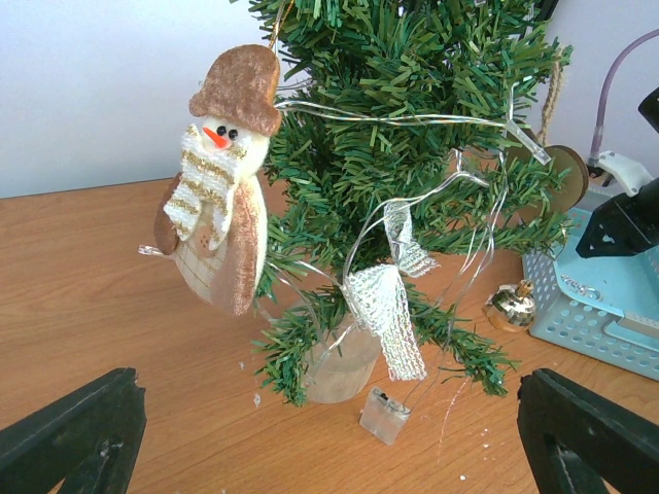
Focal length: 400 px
<question>Pulling the pale blue basket at (600, 314) to centre it in the picture: is the leading edge its left or right side?</question>
<answer>Left</answer>
<question>Suppose a toss meant for the tree at (337, 164) hit the small gold bell at (509, 309) instead. Did it go wide to the right or left of the target, as seen by the camera?</question>
<answer>Right</answer>
<question>Filling the blank in 'the tree at (337, 164) is to the ___ of the small gold bell at (509, 309)', which word makes it false, left or right?</question>
<answer>Right</answer>
